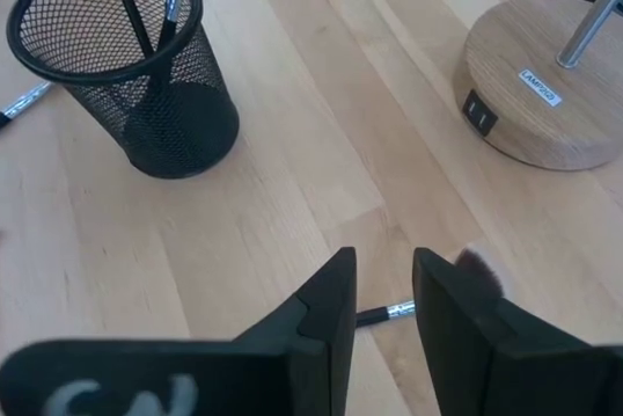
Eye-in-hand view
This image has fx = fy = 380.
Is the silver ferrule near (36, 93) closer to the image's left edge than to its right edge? yes
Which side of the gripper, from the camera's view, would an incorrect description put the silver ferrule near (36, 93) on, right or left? right
